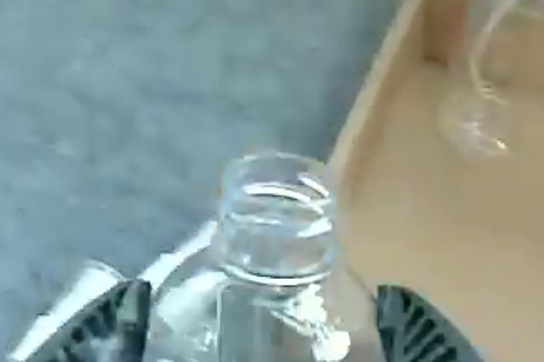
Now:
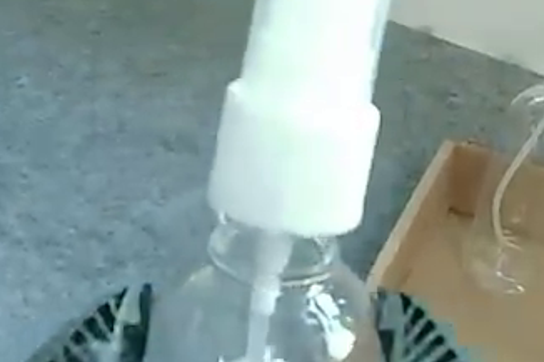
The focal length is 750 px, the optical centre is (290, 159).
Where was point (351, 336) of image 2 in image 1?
moved
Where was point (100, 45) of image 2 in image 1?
out of view
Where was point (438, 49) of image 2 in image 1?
out of view
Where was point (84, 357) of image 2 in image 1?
on the gripper
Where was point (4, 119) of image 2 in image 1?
out of view
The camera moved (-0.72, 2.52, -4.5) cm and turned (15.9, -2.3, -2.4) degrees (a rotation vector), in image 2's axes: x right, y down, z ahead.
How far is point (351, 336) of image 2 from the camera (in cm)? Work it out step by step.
In image 1: it moved, so can't triangulate
Depth by eye ~ 11.4 cm
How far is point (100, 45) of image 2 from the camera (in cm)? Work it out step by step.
In image 1: out of view, so can't triangulate
Depth by eye ~ 49.2 cm
